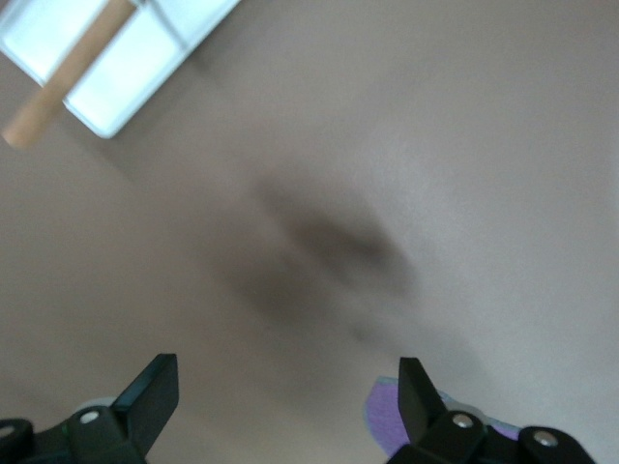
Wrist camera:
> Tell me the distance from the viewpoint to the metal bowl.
not in frame
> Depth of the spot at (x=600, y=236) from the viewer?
41.8 cm
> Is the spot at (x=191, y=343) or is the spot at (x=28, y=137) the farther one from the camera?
the spot at (x=191, y=343)
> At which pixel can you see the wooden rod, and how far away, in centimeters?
(x=68, y=78), 21.8 cm
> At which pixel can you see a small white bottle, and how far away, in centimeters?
not visible
